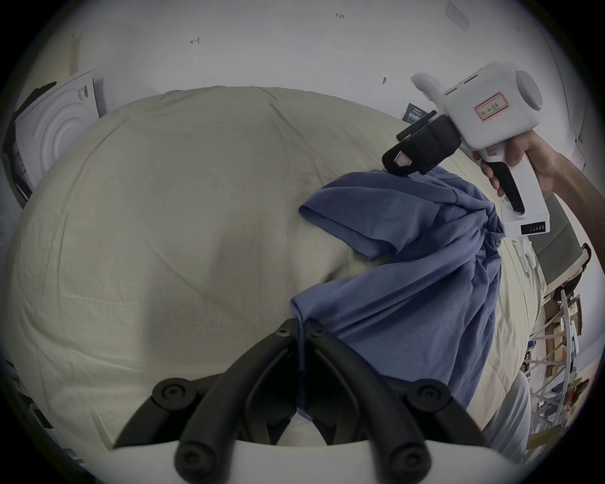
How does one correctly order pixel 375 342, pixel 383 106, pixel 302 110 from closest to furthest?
pixel 375 342 < pixel 302 110 < pixel 383 106

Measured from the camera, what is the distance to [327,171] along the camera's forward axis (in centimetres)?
20.7

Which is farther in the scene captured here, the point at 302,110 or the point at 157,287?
the point at 302,110

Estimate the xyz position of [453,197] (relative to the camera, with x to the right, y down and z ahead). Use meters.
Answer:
(0.169, -0.051, 0.149)

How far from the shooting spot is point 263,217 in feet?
0.489

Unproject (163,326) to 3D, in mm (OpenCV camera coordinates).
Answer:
(-91, 55, 85)

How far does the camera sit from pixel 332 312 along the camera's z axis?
115 mm

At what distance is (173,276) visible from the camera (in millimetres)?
105

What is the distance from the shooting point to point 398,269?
0.129 m

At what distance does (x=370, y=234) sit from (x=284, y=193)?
8.9 centimetres

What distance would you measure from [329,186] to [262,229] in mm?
86

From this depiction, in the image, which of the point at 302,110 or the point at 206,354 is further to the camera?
the point at 302,110

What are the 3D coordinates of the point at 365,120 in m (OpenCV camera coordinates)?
(0.183, -0.359, 0.427)

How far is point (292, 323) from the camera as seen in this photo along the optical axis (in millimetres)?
100

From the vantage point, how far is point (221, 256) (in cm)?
12.2

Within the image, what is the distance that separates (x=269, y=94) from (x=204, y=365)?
64.2cm

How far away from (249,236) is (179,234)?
2.34 inches

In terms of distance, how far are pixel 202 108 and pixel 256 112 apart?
0.471 ft

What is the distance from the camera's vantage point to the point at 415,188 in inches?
6.34

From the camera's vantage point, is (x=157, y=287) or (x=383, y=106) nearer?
(x=157, y=287)

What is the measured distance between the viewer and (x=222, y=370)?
0.081 meters

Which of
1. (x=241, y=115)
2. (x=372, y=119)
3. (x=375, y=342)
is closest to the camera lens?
(x=375, y=342)

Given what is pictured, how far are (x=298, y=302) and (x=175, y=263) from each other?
9.4 centimetres
